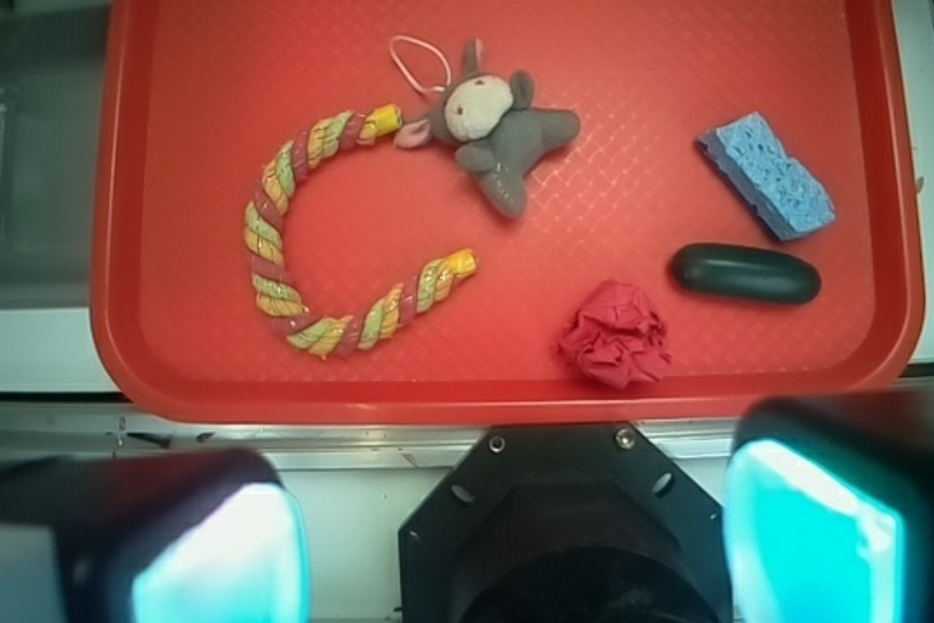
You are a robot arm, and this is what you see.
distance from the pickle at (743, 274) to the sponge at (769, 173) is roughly 5.4 centimetres
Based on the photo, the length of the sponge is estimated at 7.0 centimetres.
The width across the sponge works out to 3.2 centimetres.
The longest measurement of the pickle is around 7.6 centimetres.
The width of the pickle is 2.7 centimetres.
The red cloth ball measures 4.7 centimetres across.
